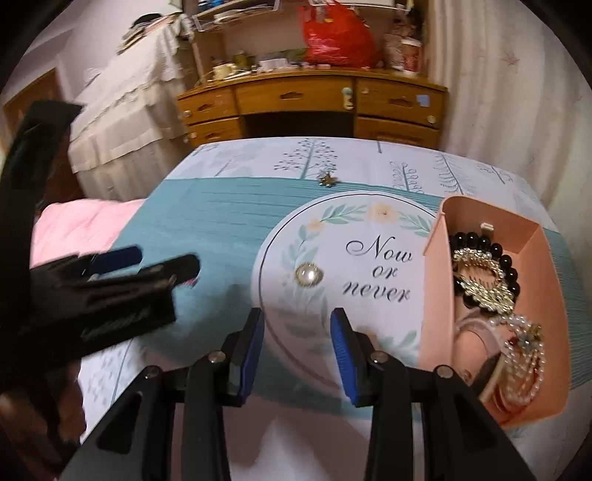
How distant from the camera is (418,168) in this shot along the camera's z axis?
263 mm

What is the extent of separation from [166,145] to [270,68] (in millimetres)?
660

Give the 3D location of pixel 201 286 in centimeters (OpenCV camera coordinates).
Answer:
(-8.2, 2.7, 18.2)

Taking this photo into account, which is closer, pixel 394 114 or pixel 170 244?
pixel 170 244

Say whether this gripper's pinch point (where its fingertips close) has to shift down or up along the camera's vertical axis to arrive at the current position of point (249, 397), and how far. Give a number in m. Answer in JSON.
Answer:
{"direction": "down", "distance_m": 0.056}

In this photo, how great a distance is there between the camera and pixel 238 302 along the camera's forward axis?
170 millimetres

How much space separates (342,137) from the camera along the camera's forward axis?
32.56 inches

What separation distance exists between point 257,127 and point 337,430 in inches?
42.11

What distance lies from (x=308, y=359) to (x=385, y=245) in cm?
11.7

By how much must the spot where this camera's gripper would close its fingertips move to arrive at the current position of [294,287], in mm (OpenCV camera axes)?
(-3, -11, 44)

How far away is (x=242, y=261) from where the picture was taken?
0.194 m

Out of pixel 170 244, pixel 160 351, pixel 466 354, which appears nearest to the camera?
pixel 466 354

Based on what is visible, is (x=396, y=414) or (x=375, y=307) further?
(x=375, y=307)

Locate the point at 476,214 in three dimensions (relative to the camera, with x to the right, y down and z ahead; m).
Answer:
(0.161, -0.036, 0.154)

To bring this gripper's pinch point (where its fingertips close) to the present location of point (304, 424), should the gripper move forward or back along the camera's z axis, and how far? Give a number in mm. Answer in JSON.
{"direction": "back", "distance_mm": 19}

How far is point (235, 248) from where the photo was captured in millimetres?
205

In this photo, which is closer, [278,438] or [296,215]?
[278,438]

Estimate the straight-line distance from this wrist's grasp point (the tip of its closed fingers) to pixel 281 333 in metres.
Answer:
0.031

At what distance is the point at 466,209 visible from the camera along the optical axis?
0.155m

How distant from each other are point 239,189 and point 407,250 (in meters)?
0.203

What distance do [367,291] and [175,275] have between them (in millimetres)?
134

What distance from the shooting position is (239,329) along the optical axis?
0.156 metres

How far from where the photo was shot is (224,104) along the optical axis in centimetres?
80.1

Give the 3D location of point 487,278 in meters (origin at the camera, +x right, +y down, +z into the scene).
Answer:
(0.170, 0.022, 0.148)

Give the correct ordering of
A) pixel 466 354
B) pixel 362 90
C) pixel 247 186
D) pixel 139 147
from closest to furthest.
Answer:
pixel 466 354
pixel 247 186
pixel 362 90
pixel 139 147

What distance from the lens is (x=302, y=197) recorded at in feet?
0.793

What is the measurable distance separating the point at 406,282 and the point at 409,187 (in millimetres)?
135
